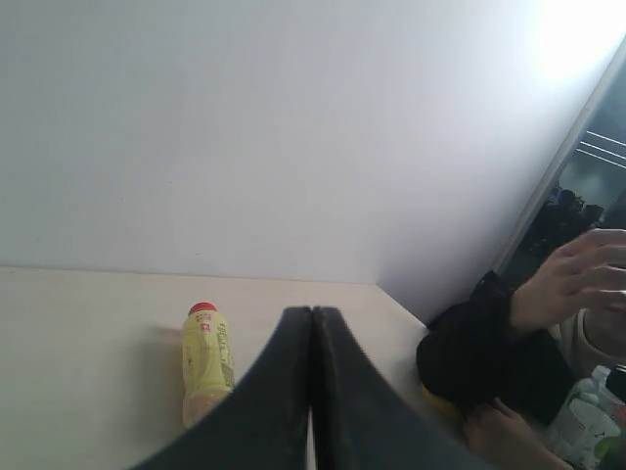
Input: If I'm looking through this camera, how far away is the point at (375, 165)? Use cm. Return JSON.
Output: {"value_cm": 100.8}
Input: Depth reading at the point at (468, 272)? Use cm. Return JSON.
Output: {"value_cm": 148.0}
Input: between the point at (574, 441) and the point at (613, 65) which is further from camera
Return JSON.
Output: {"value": "point at (613, 65)"}
